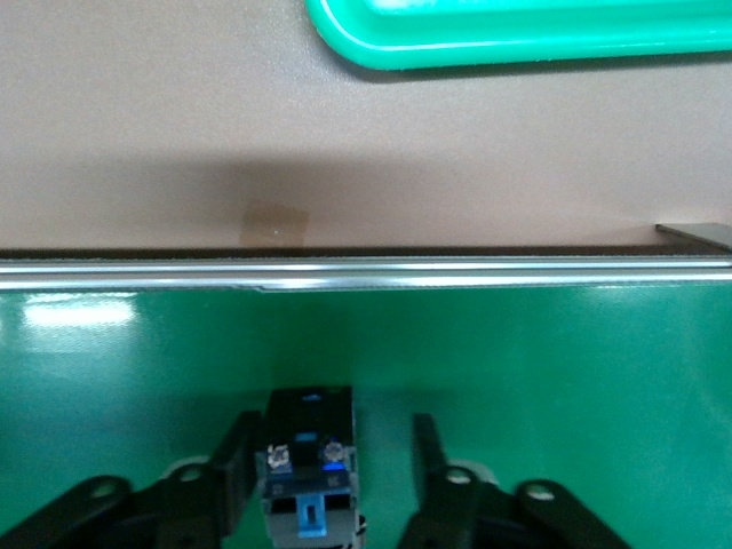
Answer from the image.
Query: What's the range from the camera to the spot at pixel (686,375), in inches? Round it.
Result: 7
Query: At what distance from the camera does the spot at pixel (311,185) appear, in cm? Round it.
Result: 20
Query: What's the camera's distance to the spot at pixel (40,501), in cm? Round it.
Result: 17
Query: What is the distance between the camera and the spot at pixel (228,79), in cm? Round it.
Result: 18
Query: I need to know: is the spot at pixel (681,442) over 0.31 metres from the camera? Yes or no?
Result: No.
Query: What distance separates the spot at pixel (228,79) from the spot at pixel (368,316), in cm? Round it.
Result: 12
